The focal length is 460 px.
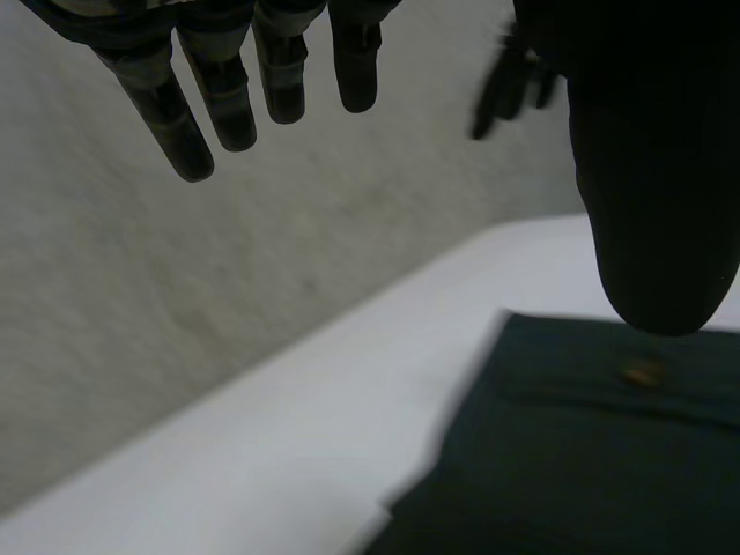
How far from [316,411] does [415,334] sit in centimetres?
19.0

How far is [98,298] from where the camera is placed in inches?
22.33

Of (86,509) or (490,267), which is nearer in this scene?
(86,509)

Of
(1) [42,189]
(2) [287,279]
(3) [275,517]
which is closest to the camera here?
(3) [275,517]

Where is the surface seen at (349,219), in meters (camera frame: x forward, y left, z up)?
(0.772, 0.036, 0.106)

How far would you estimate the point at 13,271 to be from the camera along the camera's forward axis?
51.9 centimetres

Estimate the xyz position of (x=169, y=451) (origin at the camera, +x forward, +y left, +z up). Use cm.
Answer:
(53.8, 24.1, -20.3)

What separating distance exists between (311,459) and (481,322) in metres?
0.31

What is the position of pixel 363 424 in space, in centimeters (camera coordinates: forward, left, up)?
(49.8, 0.8, -15.8)

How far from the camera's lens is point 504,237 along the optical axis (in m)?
0.90

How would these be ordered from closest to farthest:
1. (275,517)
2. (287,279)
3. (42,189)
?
1. (275,517)
2. (42,189)
3. (287,279)

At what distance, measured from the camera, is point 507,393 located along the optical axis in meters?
0.49

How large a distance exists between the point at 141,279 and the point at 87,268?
63 mm

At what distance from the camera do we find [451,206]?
902 mm

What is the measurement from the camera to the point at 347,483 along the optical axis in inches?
16.71

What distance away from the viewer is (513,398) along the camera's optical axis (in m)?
0.48

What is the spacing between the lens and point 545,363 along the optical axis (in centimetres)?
52.0

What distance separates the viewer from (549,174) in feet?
3.53

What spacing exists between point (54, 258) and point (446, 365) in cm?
49.5

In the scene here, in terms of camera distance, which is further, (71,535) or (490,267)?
(490,267)

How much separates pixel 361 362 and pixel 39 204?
438mm

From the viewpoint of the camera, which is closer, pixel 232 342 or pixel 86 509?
pixel 86 509

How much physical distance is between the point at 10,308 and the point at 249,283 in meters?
0.28
